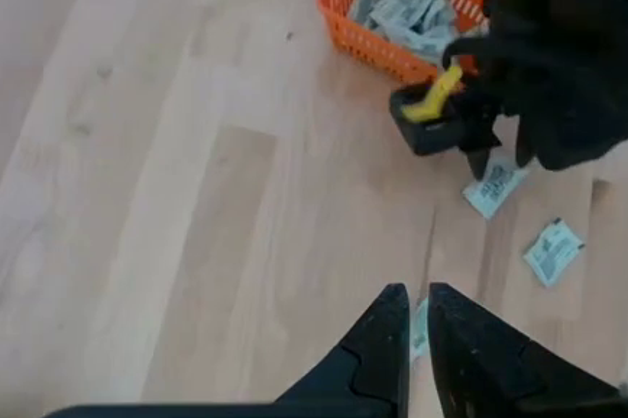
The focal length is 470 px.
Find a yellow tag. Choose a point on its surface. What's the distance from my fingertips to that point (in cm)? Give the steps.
Where the fingertips would meet: pixel (414, 297), depth: about 11.0 cm
Yellow tag: pixel (423, 110), depth: about 31.2 cm
Ahead = object depth - fingertip depth = 31.2 - 11.0 = 20.2 cm
Right of the fingertips: about 2.4 cm
Down from the fingertips: about -8.9 cm
Straight-line distance = sqrt(ahead^2 + right^2 + down^2) = sqrt(20.2^2 + 2.4^2 + (-8.9)^2) = 22.2 cm
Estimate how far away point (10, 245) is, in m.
0.341
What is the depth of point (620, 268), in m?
0.416
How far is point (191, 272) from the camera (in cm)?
35.7
